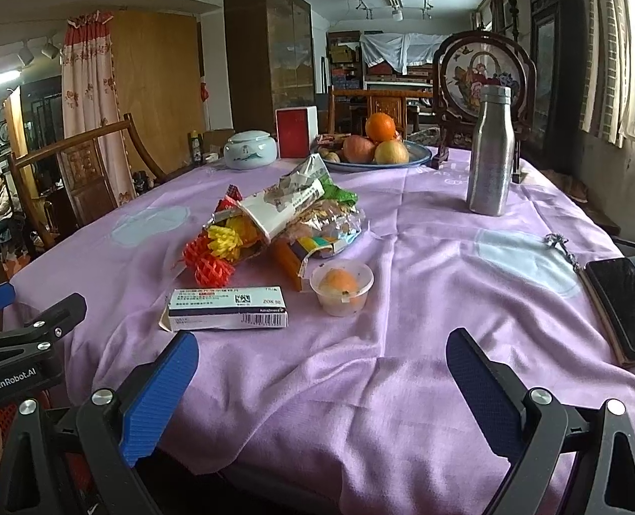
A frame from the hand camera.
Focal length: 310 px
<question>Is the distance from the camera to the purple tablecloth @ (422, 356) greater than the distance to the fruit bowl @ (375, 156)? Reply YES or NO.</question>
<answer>NO.</answer>
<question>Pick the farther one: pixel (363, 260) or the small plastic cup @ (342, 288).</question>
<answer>Pixel (363, 260).</answer>
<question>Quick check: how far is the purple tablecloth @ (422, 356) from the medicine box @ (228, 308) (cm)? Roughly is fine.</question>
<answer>16 centimeters.</answer>
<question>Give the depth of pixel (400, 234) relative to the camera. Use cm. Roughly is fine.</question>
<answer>40 centimeters.</answer>
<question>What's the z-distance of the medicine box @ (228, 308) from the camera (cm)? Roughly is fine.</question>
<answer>25 centimeters.</answer>
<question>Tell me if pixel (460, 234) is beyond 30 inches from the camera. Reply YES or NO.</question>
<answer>NO.</answer>
